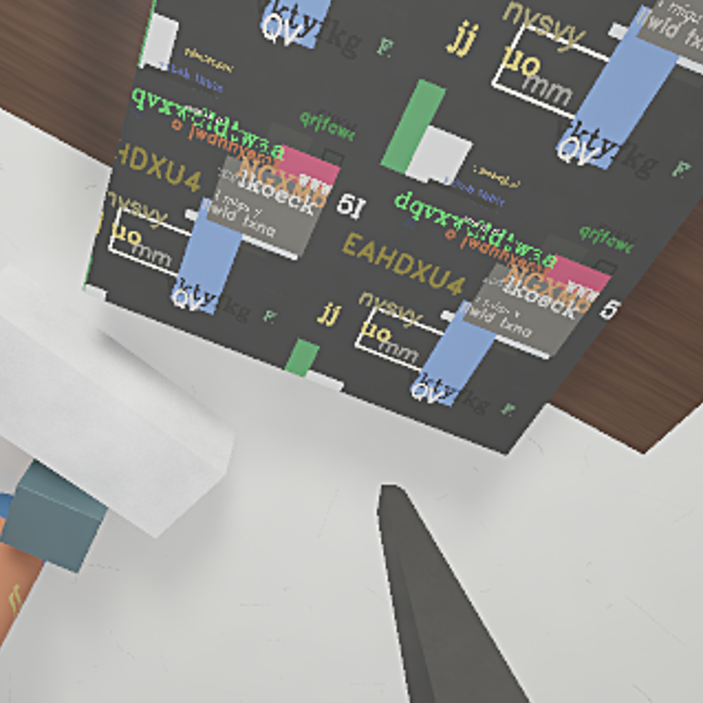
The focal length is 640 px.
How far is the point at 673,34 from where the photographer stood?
0.181m

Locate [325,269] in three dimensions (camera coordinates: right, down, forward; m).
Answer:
(-0.010, -0.027, 0.212)

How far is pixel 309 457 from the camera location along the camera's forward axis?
0.281m

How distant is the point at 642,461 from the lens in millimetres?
280

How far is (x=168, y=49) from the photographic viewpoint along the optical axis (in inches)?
7.00

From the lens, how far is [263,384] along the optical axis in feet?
0.860

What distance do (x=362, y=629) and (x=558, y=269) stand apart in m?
0.215

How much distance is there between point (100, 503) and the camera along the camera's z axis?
25.7cm

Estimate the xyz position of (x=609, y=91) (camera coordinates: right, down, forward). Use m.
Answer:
(0.068, -0.071, 0.188)

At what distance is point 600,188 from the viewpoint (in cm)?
20.1

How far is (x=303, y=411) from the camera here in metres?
0.268

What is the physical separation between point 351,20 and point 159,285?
0.102m
